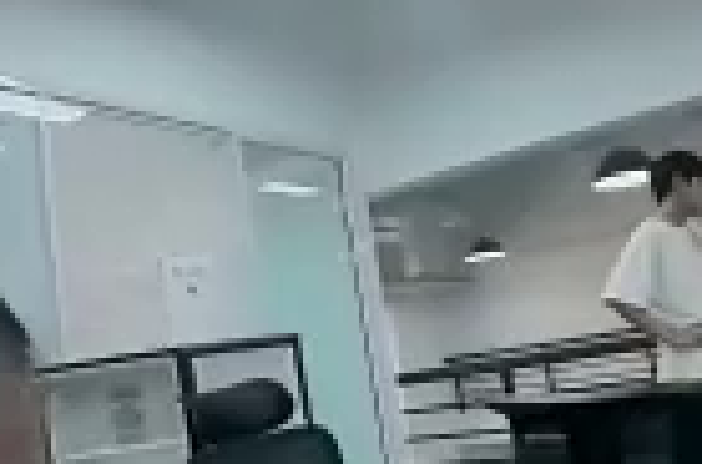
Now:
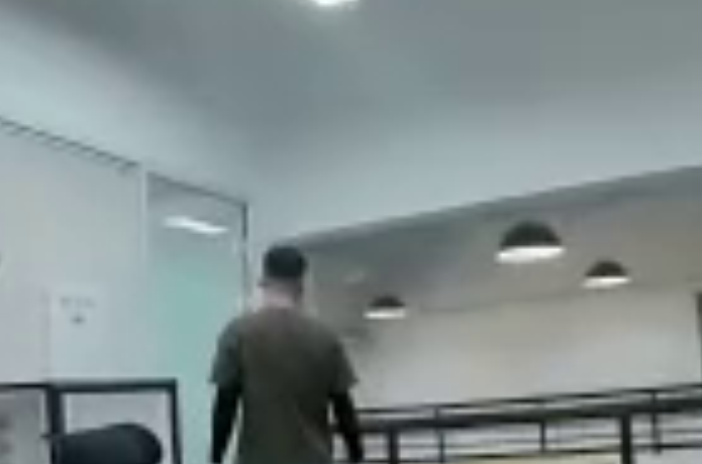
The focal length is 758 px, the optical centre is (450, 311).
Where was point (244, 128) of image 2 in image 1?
[332, 84]
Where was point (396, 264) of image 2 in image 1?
[492, 206]
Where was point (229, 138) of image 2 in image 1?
[318, 96]
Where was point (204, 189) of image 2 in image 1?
[299, 149]
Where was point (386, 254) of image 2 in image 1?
[481, 197]
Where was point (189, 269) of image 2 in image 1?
[292, 230]
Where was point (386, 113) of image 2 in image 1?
[467, 54]
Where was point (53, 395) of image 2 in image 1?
[181, 360]
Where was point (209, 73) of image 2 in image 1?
[287, 35]
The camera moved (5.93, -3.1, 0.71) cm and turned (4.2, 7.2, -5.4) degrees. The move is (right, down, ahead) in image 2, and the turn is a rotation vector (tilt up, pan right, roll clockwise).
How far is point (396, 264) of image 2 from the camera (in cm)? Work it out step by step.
Match in image 1: (492, 206)
Lens distortion: small
Corrected for the turn = (492, 206) rotated by (-4.2, -7.2, 5.4) degrees = (404, 262)
Parallax in x = 404 - 396 = 8 px, too small to triangulate
Depth by eye ≈ 557.4 cm
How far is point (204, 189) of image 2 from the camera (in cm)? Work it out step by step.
Match in image 1: (299, 149)
Lens distortion: too large to triangulate
Depth by eye ≈ 402.6 cm
